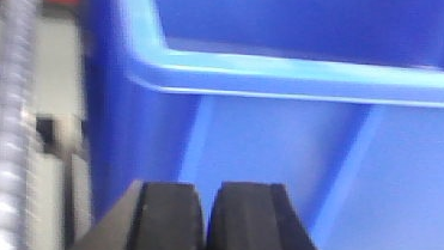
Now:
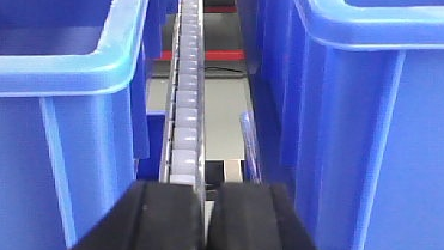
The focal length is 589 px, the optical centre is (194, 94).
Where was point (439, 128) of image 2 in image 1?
[235, 155]
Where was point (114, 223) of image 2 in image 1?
on the gripper
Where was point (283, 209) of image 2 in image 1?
on the gripper
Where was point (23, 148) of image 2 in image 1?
out of view
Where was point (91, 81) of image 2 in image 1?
out of view
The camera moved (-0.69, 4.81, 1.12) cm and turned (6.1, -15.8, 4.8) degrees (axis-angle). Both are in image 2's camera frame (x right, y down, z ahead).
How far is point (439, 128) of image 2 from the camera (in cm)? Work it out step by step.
Match in image 1: (235, 155)
Lens distortion: small
Without the rotation = (235, 155) rotated by (-6.1, 15.8, -4.8) degrees = (416, 214)
Disparity in y = 214 - 128 = 86 px
Pixels from centre = 214 - 94 = 120 px
Depth = (focal length · move down - pixels from centre · move ahead) / disparity = (589 · 4.81 - 120 · 1.12) / 86 = (2833.09 - 134.4) / 86 = 2698.69 / 86 = 31.4 cm
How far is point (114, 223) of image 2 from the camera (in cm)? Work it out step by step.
Match in image 1: it moves with the camera, so can't triangulate
Estimated depth ≈ 9.7 cm
